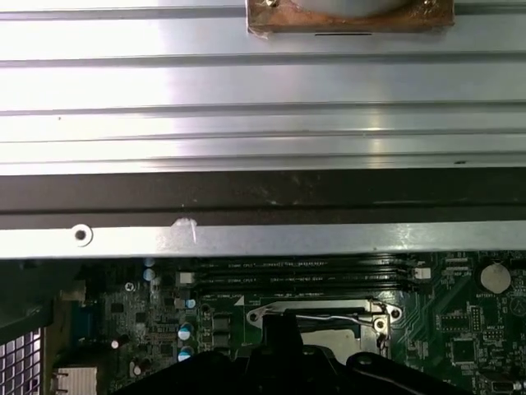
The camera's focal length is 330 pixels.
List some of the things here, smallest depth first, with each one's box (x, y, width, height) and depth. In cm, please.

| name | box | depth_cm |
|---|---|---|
| blue capacitor | [178, 323, 14, 18] | 20.6 |
| blue capacitor | [178, 347, 15, 15] | 20.7 |
| blue capacitor | [143, 268, 12, 13] | 21.0 |
| blue capacitor | [144, 258, 11, 9] | 21.0 |
| black memory slot | [195, 279, 223, 16] | 21.6 |
| black memory slot | [191, 256, 222, 18] | 21.6 |
| black memory slot | [196, 267, 214, 19] | 21.6 |
| green motherboard | [72, 252, 454, 142] | 21.6 |
| copper heatsink | [247, 0, 207, 35] | 24.5 |

